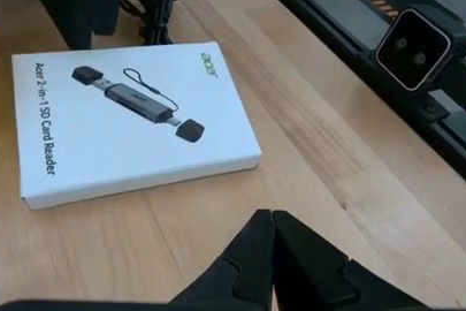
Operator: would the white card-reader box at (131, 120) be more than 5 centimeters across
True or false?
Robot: true
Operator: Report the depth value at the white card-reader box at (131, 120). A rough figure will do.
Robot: around 19 centimeters
